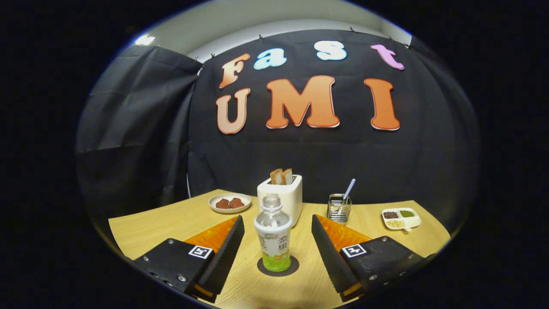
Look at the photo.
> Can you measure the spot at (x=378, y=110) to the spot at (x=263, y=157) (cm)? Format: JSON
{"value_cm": 56.7}
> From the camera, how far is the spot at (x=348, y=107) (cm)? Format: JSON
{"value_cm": 48.5}
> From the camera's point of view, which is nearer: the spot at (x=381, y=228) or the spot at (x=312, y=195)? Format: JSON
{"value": "spot at (x=381, y=228)"}
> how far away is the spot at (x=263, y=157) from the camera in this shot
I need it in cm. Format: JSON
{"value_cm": 63.8}
